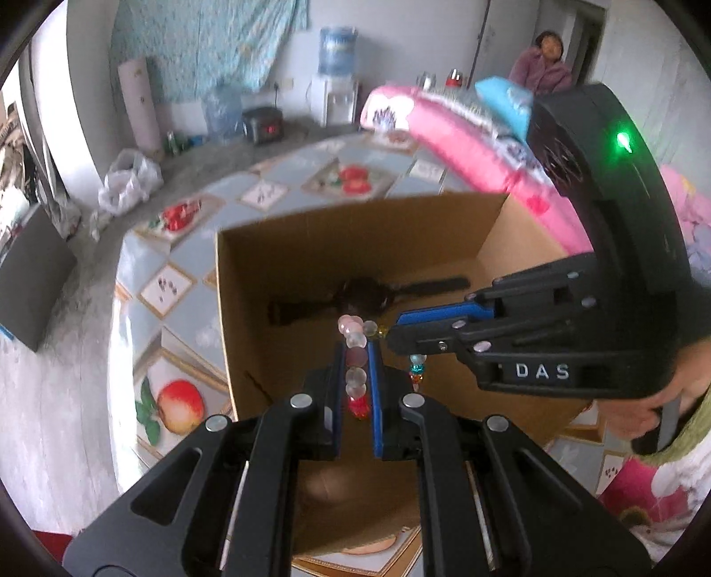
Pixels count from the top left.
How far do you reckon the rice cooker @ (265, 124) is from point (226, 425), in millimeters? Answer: 1730 millimeters
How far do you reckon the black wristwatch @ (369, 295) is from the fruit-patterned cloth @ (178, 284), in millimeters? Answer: 232 millimeters
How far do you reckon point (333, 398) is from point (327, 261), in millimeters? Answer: 198 millimeters
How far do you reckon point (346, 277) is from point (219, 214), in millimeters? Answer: 227 millimeters
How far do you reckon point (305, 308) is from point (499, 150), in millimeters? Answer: 585 millimeters
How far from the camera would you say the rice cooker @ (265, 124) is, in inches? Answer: 54.3 inches
